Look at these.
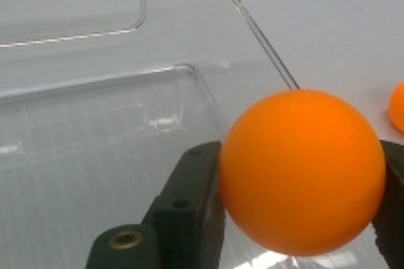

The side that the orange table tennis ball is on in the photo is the right.
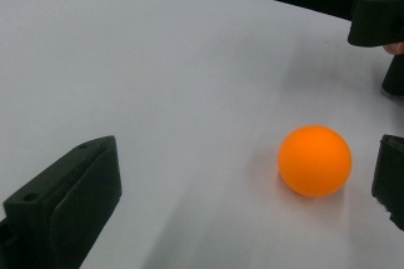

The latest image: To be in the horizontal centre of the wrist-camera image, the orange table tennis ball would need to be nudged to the left.
